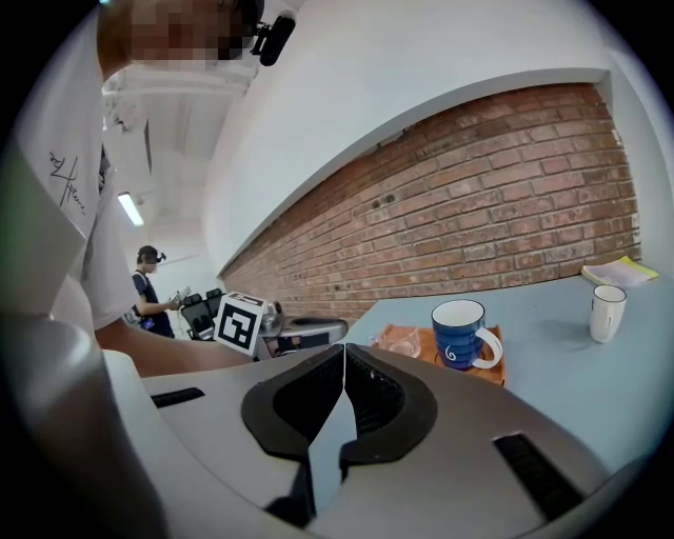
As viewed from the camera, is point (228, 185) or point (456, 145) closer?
point (456, 145)

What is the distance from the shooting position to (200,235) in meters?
2.874

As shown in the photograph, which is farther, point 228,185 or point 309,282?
point 228,185

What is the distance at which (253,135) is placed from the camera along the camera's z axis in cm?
88.2

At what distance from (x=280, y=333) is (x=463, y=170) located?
0.690 metres

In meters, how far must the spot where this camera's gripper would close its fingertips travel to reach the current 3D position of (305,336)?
0.122

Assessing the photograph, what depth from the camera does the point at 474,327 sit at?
0.157m

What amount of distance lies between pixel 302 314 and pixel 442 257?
3.687ft

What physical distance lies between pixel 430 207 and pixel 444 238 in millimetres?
126

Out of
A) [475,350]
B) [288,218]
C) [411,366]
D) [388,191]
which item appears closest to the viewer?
[411,366]

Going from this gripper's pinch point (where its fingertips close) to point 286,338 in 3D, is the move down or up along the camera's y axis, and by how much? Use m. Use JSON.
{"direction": "down", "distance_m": 0.042}

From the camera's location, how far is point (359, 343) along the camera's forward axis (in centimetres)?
46.7

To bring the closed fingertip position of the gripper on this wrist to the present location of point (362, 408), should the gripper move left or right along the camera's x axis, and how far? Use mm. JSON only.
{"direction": "right", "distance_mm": 19}

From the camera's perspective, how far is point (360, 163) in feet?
2.091

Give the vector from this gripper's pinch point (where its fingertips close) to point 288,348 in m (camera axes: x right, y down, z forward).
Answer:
(-0.072, 0.060, 0.098)

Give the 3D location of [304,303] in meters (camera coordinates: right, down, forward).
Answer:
(-0.310, 0.273, 1.225)

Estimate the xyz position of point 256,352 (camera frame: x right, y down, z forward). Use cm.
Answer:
(-11.9, 11.3, 18.7)

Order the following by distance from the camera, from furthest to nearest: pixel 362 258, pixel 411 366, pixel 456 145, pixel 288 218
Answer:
1. pixel 288 218
2. pixel 362 258
3. pixel 456 145
4. pixel 411 366

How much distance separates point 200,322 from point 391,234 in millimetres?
3681

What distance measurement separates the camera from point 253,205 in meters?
1.084

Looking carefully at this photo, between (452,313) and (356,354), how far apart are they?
0.193m

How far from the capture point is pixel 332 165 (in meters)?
0.622

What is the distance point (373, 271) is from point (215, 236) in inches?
107.97

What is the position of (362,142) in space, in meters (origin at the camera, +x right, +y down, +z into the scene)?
(0.070, -0.475, 0.503)

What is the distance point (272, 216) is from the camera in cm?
101.3

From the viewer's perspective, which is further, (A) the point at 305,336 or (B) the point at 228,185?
(B) the point at 228,185

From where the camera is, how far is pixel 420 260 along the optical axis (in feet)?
1.992
